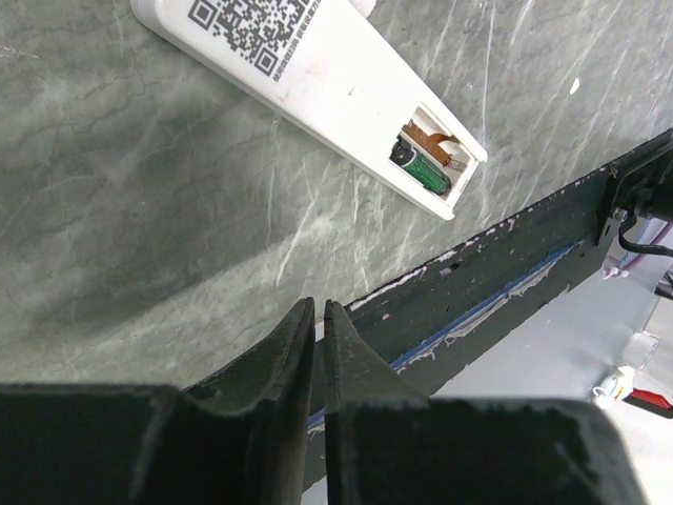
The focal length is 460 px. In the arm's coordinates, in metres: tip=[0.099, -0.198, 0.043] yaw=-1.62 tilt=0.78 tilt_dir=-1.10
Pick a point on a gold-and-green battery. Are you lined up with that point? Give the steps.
Gold-and-green battery: pixel (408, 158)
Where the gripper would land if lowered vertically: (259, 263)
Gap right in the picture ≈ 0.055 m
Gap up in the picture ≈ 0.036 m
Picture right, in the arm's axes = (cos(yaw), sin(yaw)) = (cos(-1.62), sin(-1.62)) = (-0.049, -0.999)
Picture up, in the arm's axes = (-sin(yaw), cos(yaw)) = (0.999, -0.049)
Move = gap right × picture right + gap up × picture up = 0.055 × (-0.049, -0.999) + 0.036 × (0.999, -0.049) = (0.033, -0.057) m
Goal = tip + move = (0.099, -0.198) + (0.033, -0.057) = (0.132, -0.255) m
Distance to move = √(0.033² + (-0.057)²) = 0.066 m
Lined up (within 0.02 m)? 0.066 ≥ 0.02, so no
